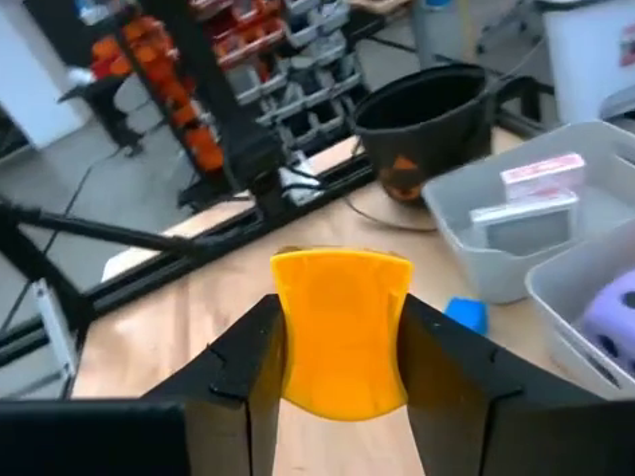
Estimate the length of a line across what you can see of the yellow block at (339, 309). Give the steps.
Real size ≈ 3.7 cm
Edge pixels: (335, 419), (342, 248)
Apparent size = √((342 - 335)² + (419 - 248)²) = 171 px
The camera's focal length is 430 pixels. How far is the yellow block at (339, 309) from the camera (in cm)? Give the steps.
Depth = focal length · real size / apparent size = 430 · 3.7 / 171 = 9.3 cm
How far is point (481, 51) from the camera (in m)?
2.972
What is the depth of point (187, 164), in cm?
284.7
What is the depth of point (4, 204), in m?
0.583
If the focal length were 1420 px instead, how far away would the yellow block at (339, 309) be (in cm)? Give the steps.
Depth = focal length · real size / apparent size = 1420 · 3.7 / 171 = 30.7 cm
